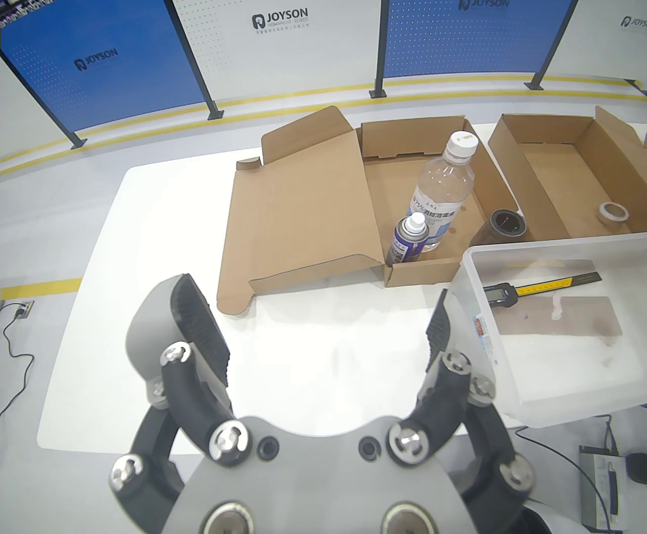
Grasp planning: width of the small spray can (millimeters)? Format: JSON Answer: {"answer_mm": 42}
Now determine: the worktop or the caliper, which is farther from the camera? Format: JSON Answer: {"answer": "worktop"}
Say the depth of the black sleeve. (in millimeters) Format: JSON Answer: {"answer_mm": 346}
